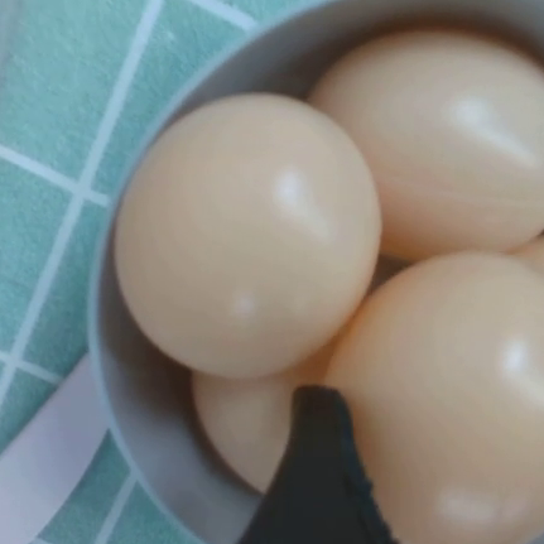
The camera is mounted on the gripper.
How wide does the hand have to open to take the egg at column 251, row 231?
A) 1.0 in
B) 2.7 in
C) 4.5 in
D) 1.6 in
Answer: D)
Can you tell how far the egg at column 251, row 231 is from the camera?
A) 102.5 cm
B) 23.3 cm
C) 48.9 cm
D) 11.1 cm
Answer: D)
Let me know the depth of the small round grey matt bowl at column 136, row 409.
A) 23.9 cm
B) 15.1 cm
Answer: B)
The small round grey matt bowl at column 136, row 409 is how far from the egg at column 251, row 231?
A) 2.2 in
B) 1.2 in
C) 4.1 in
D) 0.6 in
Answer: A)
